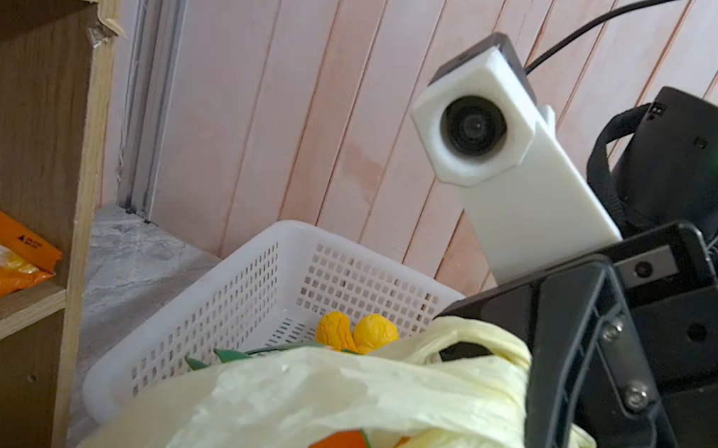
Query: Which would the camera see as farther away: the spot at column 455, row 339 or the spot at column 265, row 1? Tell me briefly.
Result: the spot at column 265, row 1
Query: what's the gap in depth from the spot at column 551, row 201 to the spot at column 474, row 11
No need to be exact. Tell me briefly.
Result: About 0.42 m.
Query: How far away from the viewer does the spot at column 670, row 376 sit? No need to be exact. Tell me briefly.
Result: 0.14 m, roughly.
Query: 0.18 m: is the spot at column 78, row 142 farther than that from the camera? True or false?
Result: True
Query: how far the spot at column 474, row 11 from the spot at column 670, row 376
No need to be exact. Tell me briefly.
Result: Approximately 0.52 m.
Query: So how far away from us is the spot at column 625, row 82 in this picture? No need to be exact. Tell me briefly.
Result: I'd say 0.54 m.
